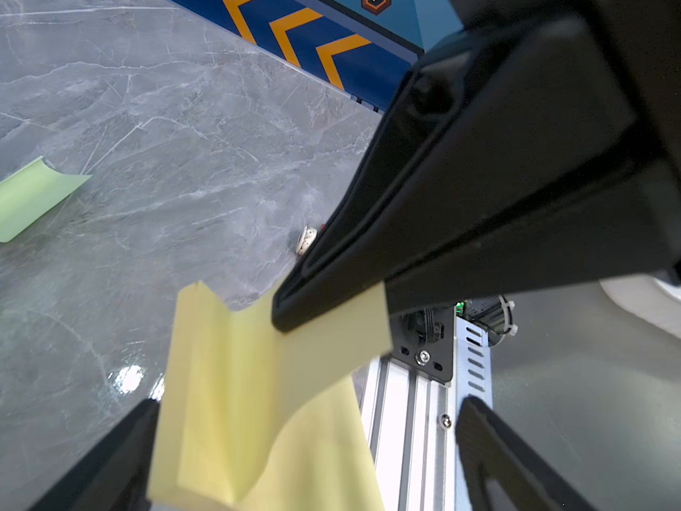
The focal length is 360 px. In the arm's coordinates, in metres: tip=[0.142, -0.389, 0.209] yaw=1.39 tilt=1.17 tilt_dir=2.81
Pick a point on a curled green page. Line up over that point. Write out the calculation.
Curled green page: pixel (24, 196)
Where the gripper would land: (313, 416)
Gap right in the picture ≈ -0.187 m
Gap up in the picture ≈ 0.174 m
Picture right, in the arm's axes = (cos(yaw), sin(yaw)) = (cos(1.39), sin(1.39)) = (0.180, 0.984)
Picture up, in the arm's axes = (-sin(yaw), cos(yaw)) = (-0.984, 0.180)
Move = gap right × picture right + gap up × picture up = -0.187 × (0.180, 0.984) + 0.174 × (-0.984, 0.180) = (-0.205, -0.153) m
Target = tip + move = (0.142, -0.389) + (-0.205, -0.153) = (-0.063, -0.542) m
Distance to move = √((-0.205)² + (-0.153)²) = 0.256 m
Lined up before the move (within 0.02 m)? 0.256 ≥ 0.02, so no
